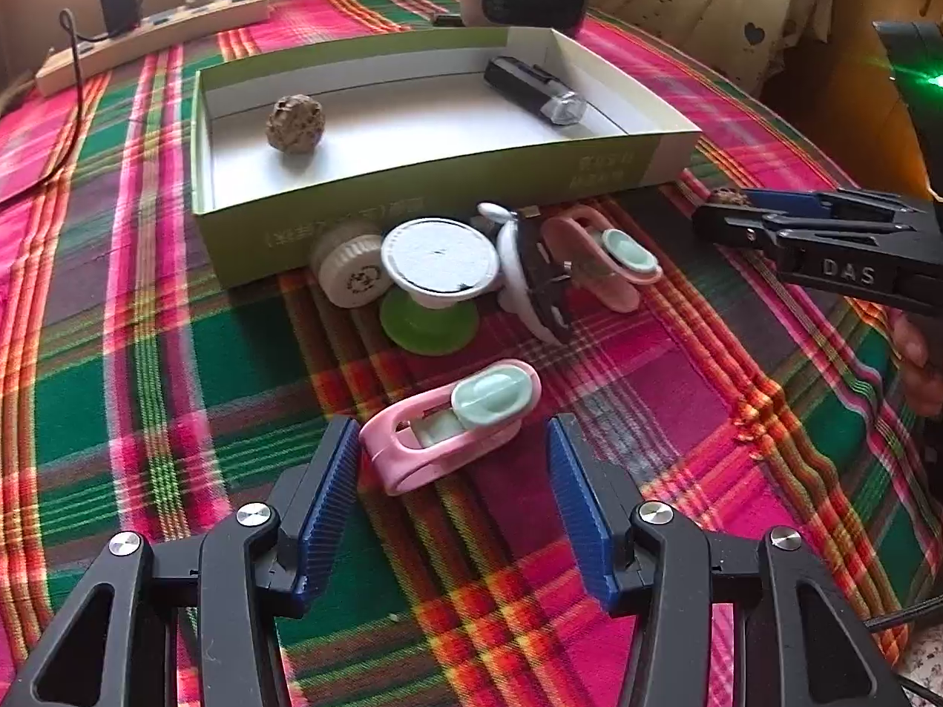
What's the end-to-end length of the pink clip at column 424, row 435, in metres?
0.048
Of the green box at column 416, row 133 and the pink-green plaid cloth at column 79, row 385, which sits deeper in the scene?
green box
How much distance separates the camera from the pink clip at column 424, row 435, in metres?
0.113
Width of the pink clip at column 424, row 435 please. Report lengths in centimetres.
2.1
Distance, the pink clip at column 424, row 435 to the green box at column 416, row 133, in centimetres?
16.8
